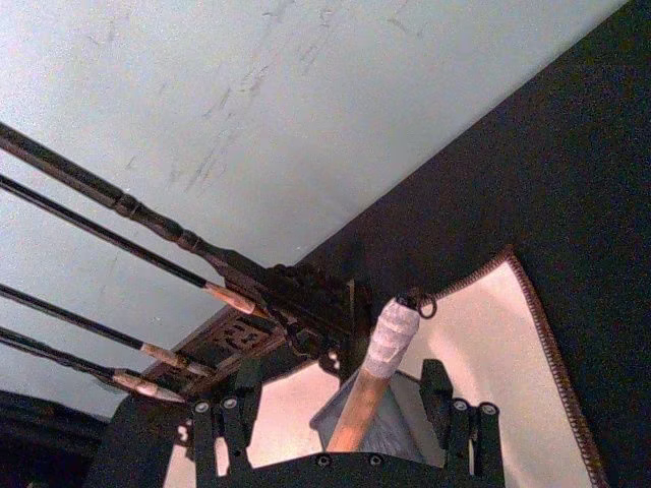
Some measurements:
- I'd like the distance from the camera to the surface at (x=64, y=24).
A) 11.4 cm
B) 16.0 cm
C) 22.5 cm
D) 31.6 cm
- D)
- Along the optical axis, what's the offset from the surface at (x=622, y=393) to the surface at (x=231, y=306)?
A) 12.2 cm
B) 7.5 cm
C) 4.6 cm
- A)
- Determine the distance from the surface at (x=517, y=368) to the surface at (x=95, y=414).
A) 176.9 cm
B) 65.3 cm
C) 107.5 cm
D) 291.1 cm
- C)
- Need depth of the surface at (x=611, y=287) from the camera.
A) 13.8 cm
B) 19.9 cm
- B)
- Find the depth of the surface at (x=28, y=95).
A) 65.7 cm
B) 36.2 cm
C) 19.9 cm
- B)
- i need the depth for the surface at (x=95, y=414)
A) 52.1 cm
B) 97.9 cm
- B)
